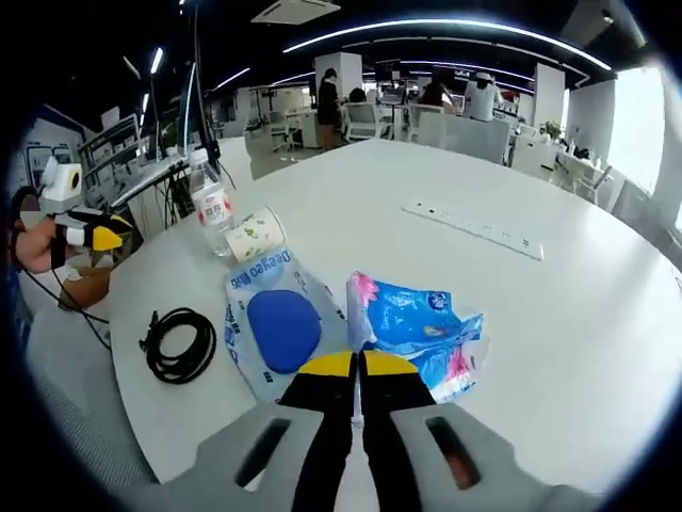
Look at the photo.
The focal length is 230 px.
1. what is distance between the tissue pack at pixel (415, 330) and the power strip at pixel (472, 227)
(Unit: millimeters)
312 millimetres
2. Depth estimate for pixel (188, 299), please. (Unit: millimeters)
263 millimetres
3. What's the z-distance of the power strip at pixel (472, 227) from the camera? (Unit: millimeters)
368 millimetres
